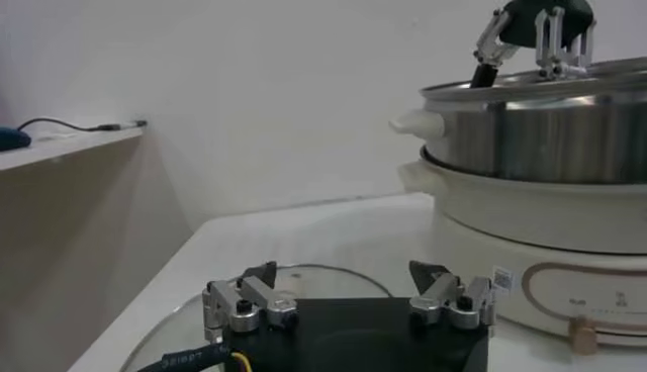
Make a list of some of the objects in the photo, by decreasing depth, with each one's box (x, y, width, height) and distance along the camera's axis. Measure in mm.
- dark blue object: [0, 127, 31, 25]; 455 mm
- white electric cooker: [390, 38, 257, 316]; 248 mm
- stainless steel steamer pot: [399, 58, 248, 126]; 220 mm

